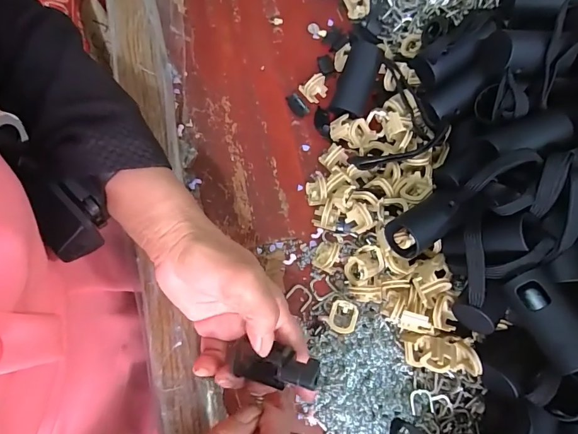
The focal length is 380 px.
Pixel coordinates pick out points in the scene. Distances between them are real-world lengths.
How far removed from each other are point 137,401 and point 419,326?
0.784ft

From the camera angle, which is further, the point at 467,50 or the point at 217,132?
the point at 217,132

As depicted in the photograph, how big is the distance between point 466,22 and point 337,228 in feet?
0.624

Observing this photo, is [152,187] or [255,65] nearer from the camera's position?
[152,187]

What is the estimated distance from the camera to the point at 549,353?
9.45 inches

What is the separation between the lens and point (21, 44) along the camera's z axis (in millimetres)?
227

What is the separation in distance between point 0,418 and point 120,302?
0.145m

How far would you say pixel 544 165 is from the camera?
25.0 cm

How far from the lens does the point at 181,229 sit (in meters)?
0.226

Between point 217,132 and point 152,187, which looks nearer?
point 152,187

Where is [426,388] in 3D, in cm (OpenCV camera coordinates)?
(10.6, 13.3, 29.6)

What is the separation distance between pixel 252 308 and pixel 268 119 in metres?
0.199

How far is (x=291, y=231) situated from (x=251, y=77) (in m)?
0.153

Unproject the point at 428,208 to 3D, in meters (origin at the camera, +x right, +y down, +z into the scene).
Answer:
(0.104, -0.006, 0.284)

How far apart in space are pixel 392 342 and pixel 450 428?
76mm

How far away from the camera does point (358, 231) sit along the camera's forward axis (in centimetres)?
31.9

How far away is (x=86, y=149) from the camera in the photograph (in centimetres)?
22.3

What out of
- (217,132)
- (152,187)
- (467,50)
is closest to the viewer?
(152,187)

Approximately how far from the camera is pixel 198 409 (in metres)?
0.278

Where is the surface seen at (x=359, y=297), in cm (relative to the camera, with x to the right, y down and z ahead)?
(5.7, 6.5, 31.1)

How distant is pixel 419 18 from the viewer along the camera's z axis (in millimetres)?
362

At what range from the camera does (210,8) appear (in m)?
0.377

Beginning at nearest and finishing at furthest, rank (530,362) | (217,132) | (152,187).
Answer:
(152,187) → (530,362) → (217,132)
